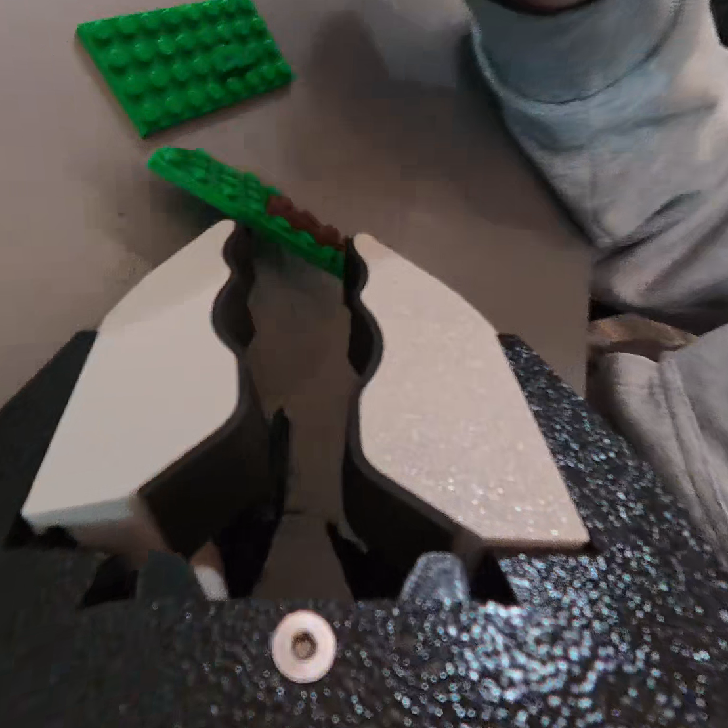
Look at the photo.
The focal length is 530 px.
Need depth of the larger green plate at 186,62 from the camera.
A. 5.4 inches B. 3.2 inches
A

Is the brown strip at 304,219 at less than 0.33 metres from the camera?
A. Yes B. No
A

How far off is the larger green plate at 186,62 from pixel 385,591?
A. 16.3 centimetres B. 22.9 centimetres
A

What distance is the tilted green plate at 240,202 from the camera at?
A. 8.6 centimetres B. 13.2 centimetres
B

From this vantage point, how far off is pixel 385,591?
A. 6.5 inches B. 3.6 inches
A

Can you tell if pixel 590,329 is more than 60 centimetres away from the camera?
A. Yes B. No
B

